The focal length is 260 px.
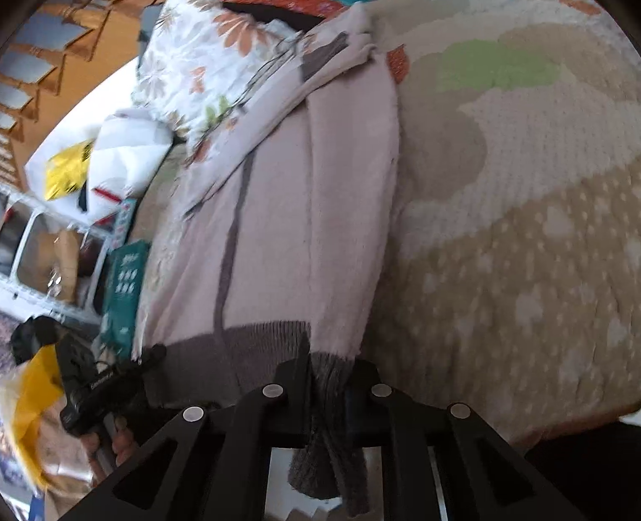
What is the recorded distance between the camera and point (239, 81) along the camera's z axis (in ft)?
1.540

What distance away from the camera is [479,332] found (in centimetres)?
8.5

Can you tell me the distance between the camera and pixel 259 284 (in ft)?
0.641

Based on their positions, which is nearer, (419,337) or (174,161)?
(419,337)

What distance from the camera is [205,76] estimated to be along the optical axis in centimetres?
45.2

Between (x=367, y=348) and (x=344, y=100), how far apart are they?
18.8 centimetres

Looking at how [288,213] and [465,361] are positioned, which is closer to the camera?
[465,361]

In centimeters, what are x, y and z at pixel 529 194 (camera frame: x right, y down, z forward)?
(9.1, -3.0, 8.3)

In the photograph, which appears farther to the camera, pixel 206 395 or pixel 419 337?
pixel 206 395

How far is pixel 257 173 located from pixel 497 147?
0.748ft

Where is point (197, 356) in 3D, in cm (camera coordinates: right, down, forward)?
(-12.4, 9.6, 22.7)

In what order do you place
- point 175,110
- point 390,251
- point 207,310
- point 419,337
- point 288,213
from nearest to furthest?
point 419,337, point 390,251, point 288,213, point 207,310, point 175,110

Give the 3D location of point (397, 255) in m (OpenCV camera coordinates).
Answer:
(0.037, -0.003, 0.122)

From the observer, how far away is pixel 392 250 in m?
0.125

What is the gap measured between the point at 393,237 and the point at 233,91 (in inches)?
22.88

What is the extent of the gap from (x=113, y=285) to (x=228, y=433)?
2.706 ft

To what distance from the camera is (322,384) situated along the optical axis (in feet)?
0.308

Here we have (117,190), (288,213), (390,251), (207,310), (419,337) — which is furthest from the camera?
(117,190)

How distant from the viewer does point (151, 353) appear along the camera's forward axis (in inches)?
10.21

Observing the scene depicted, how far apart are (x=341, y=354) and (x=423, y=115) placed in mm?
146

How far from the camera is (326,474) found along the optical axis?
8.8 centimetres

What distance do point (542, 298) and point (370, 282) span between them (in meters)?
0.075

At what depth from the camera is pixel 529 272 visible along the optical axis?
0.077 metres
